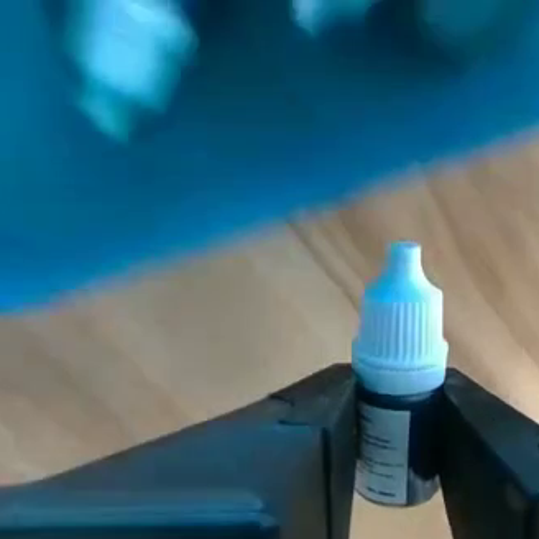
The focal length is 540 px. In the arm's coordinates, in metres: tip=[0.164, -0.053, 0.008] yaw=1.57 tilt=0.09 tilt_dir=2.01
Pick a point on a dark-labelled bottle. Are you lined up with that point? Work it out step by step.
Dark-labelled bottle: pixel (398, 395)
Spot straight below the gripper: (400, 388)
Error right in the image ~ -0.004 m
Error up in the image ~ 0.008 m
Image right, in the arm's axes = (cos(yaw), sin(yaw)) = (cos(1.57), sin(1.57)) = (0.001, 1.000)
Image up, in the arm's axes = (-sin(yaw), cos(yaw)) = (-1.000, 0.001)
Move = error right * image right + error up * image up = -0.004 * (0.001, 1.000) + 0.008 * (-1.000, 0.001) = (-0.008, -0.004) m
Goal = tip + move = (0.164, -0.053) + (-0.008, -0.004) = (0.156, -0.057) m
Distance to move = sqrt((-0.008)**2 + (-0.004)**2) = 0.009 m
Lined up (within 0.02 m)? 0.009 < 0.02, so yes
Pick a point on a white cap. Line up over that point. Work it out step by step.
White cap: pixel (400, 313)
Spot straight below the gripper: (400, 388)
Error right in the image ~ -0.003 m
Error up in the image ~ 0.021 m
Image right, in the arm's axes = (cos(yaw), sin(yaw)) = (cos(1.57), sin(1.57)) = (0.001, 1.000)
Image up, in the arm's axes = (-sin(yaw), cos(yaw)) = (-1.000, 0.001)
Move = error right * image right + error up * image up = -0.003 * (0.001, 1.000) + 0.021 * (-1.000, 0.001) = (-0.021, -0.003) m
Goal = tip + move = (0.164, -0.053) + (-0.021, -0.003) = (0.143, -0.056) m
Distance to move = sqrt((-0.021)**2 + (-0.003)**2) = 0.021 m
Lined up to begin with (within 0.02 m)? 0.021 >= 0.02, so no
